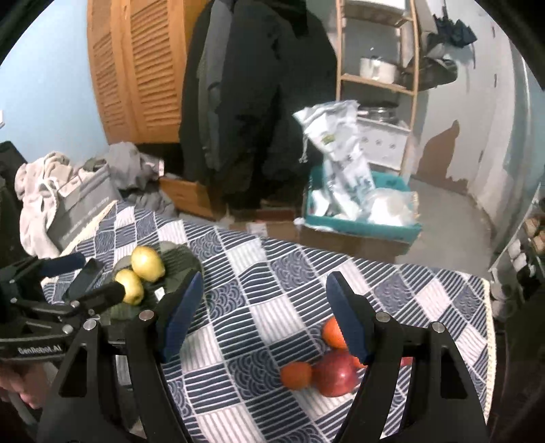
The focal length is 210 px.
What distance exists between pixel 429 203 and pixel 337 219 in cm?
114.2

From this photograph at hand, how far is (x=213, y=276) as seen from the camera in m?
0.399

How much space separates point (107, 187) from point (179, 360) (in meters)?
0.629

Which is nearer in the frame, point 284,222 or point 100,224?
point 100,224

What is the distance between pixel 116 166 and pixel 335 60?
1.052 m

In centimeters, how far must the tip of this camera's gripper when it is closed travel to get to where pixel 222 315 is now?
23.2

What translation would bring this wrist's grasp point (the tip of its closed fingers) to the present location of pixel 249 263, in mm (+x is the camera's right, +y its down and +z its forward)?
(-27, 45, 261)

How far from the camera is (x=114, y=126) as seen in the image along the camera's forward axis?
88.4 cm

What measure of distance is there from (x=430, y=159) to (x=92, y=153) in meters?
2.374

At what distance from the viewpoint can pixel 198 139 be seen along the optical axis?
66.6 cm

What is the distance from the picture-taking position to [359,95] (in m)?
0.775

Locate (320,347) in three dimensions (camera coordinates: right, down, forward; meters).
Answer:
(0.094, 0.207, 0.291)

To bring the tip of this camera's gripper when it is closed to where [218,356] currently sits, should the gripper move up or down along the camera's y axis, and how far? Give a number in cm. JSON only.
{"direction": "down", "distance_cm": 16.5}

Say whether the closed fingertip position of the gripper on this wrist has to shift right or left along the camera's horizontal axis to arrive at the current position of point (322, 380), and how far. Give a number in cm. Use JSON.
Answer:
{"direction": "right", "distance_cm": 7.7}

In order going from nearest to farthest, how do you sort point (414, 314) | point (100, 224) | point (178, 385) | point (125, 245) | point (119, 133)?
point (178, 385) < point (414, 314) < point (125, 245) < point (100, 224) < point (119, 133)

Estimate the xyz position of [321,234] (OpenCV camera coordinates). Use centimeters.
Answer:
(16.2, 4.0, 57.6)

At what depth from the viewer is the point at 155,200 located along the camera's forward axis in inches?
37.99

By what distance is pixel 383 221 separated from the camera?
52.9 centimetres

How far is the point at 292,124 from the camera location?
1.879 feet

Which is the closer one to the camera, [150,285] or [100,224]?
[150,285]

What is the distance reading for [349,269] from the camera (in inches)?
14.83

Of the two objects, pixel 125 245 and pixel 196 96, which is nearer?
pixel 125 245

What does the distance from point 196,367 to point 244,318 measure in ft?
0.373

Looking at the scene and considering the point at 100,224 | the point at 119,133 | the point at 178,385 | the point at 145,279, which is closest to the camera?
the point at 178,385

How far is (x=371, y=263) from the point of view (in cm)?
37.2

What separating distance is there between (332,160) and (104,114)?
126.2 centimetres

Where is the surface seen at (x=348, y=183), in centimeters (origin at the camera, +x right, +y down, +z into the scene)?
(24.3, -10.4, 55.8)
